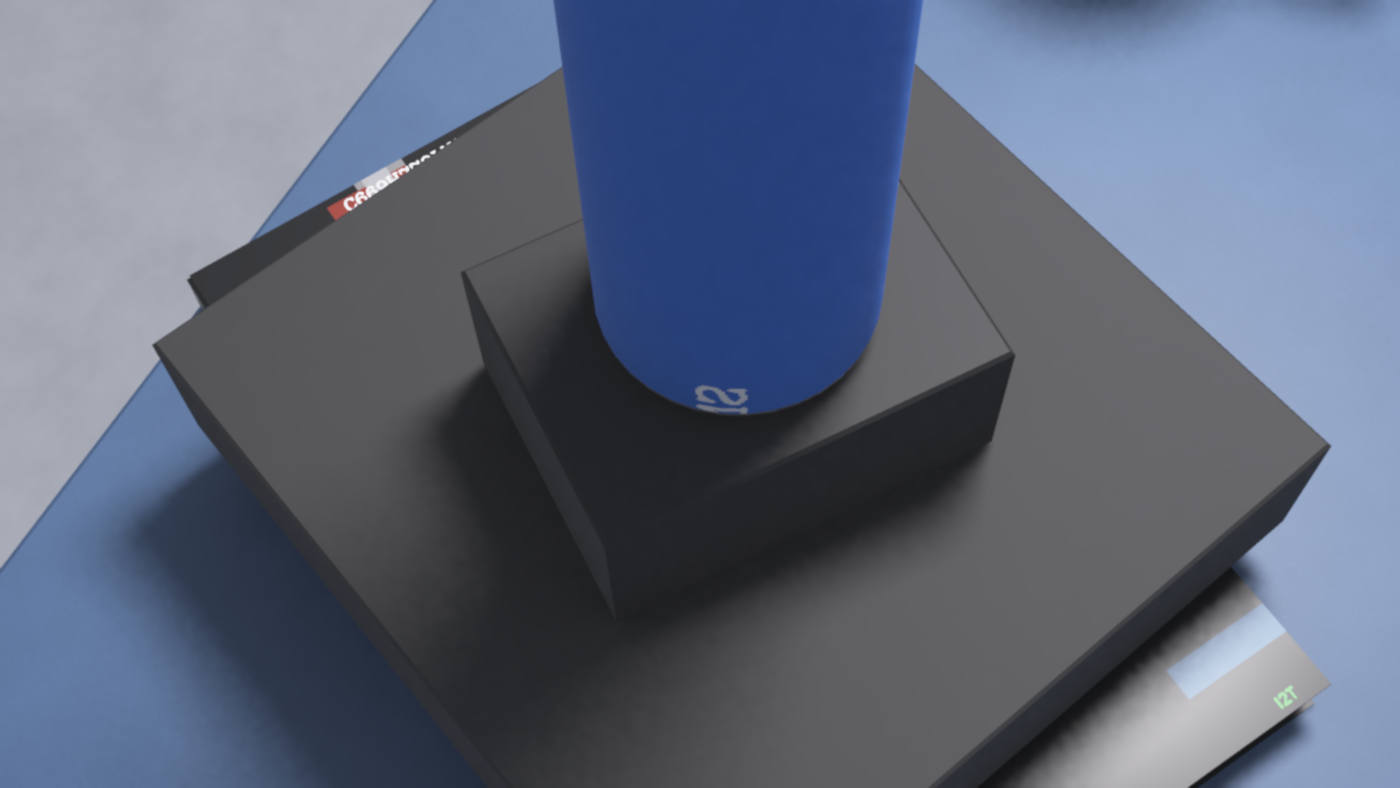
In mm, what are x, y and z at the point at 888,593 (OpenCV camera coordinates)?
(36, 38, 377)

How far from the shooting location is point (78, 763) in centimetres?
42.1

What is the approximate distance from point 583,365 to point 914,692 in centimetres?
8.8

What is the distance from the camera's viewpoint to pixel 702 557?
0.368m

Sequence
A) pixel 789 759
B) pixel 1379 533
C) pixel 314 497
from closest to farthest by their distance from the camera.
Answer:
pixel 789 759 → pixel 314 497 → pixel 1379 533

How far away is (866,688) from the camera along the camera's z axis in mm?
369

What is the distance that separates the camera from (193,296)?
1.269m

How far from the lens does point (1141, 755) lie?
40.3 cm

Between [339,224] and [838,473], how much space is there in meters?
0.126

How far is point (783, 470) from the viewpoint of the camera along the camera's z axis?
35.0 centimetres

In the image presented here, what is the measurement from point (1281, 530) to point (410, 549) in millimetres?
196

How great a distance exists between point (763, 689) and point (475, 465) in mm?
74

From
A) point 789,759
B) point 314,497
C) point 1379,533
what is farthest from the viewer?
point 1379,533

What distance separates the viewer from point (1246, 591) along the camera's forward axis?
0.419 metres

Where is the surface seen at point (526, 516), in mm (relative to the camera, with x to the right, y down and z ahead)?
(-34, 24, 386)

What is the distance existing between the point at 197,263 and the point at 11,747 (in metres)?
0.890

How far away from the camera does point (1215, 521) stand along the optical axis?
38.3 centimetres

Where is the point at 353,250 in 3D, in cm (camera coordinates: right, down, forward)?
(-7.3, -3.0, 41.3)

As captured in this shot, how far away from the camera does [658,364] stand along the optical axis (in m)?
0.338

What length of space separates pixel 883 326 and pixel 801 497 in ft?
0.117

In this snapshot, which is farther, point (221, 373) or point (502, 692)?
point (221, 373)

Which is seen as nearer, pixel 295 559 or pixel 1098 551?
pixel 1098 551

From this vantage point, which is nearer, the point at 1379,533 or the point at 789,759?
the point at 789,759
